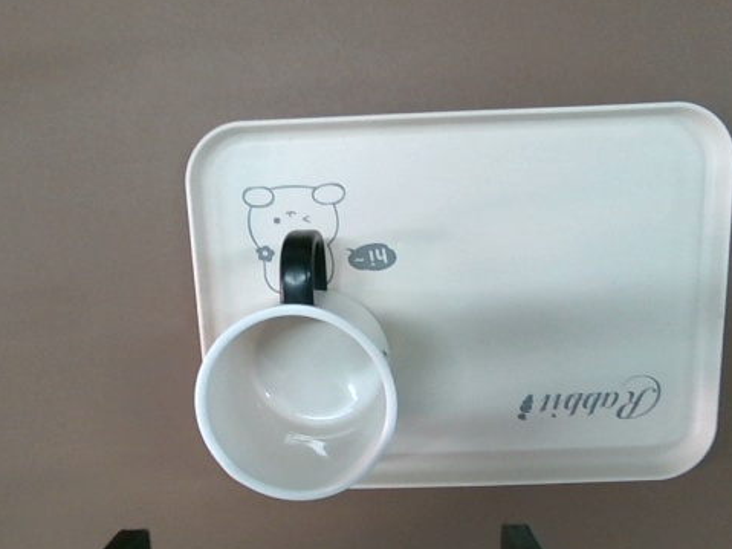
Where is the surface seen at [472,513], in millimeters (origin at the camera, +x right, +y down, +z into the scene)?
(68, 151, 365)

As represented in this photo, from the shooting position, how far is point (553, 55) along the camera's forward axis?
33.3 cm

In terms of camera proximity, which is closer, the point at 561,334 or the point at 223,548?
the point at 561,334

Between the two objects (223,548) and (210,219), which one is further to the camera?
(223,548)

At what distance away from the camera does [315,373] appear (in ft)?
1.172

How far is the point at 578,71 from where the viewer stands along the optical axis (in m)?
0.334

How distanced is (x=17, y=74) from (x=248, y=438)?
0.247 metres

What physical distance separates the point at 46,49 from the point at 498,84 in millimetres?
256

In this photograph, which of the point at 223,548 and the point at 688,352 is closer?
the point at 688,352

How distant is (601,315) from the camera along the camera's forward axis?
0.348 meters

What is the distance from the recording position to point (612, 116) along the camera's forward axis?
1.097 ft

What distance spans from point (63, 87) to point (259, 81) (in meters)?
0.113

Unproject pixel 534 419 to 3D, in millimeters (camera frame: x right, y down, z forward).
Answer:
(103, 89, 356)

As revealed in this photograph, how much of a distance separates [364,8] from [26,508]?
1.228 ft

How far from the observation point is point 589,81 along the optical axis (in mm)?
334

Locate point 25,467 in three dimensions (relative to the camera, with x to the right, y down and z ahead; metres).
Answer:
(-0.220, 0.125, 0.372)

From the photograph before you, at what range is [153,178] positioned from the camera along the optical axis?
350 millimetres

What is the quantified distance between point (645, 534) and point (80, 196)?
40.5 centimetres

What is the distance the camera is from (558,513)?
36.2cm

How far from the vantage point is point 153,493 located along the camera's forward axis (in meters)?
0.371

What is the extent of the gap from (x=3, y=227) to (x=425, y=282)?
255mm
